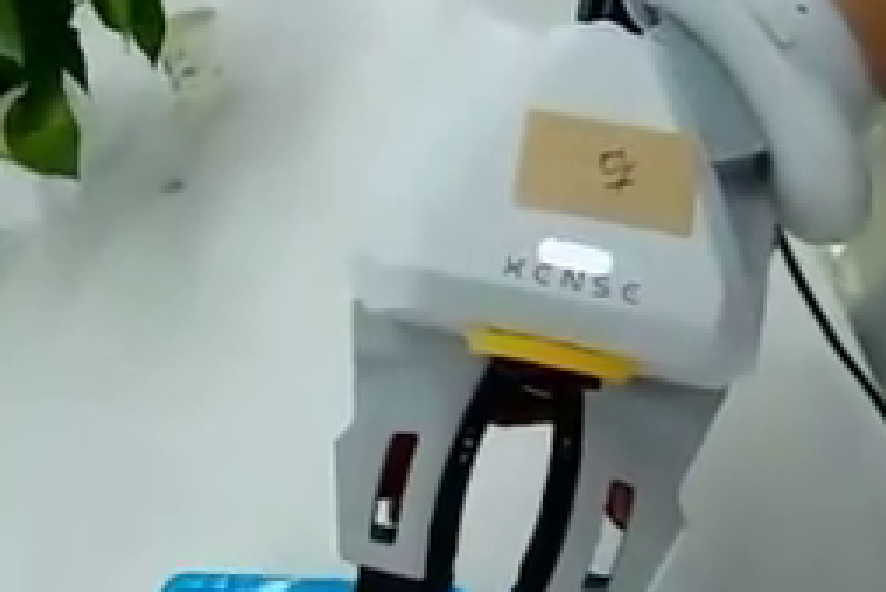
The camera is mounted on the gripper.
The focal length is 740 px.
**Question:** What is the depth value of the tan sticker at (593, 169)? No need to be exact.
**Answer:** Depth: 10 centimetres.

